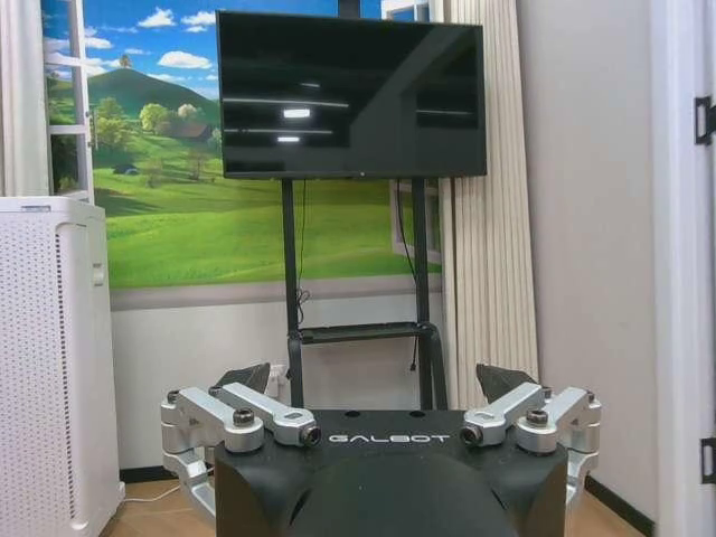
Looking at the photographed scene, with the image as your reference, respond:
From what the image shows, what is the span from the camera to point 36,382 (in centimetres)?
117.2

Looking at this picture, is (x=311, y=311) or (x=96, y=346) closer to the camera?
(x=96, y=346)

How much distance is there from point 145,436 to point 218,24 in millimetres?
1558

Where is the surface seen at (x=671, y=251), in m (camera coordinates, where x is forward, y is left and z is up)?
(1.160, -0.852, 0.054)

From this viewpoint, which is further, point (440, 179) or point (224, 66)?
point (440, 179)

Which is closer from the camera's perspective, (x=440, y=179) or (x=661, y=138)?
(x=661, y=138)

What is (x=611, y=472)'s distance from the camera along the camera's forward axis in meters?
1.429

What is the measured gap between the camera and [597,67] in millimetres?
1395

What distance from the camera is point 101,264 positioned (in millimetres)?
1389

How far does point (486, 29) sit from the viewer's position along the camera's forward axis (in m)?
1.722

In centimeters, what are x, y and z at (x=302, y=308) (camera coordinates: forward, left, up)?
(179.3, 20.8, -15.1)

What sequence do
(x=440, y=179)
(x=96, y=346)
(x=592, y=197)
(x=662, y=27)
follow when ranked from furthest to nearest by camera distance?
(x=440, y=179), (x=592, y=197), (x=96, y=346), (x=662, y=27)

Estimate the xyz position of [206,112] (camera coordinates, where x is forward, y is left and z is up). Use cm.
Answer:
(170.9, 57.7, 62.5)

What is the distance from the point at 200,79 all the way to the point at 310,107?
518 mm

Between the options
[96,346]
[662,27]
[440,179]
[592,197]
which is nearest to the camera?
[662,27]

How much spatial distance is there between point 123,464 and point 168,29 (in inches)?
67.60

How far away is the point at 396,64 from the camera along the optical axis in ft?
5.129

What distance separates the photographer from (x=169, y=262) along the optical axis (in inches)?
67.30

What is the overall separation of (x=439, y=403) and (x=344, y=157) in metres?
0.954

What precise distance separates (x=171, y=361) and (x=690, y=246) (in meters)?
1.770

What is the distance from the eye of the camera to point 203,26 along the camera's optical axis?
1695mm

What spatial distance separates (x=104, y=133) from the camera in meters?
1.657

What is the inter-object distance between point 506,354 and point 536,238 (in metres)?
0.483
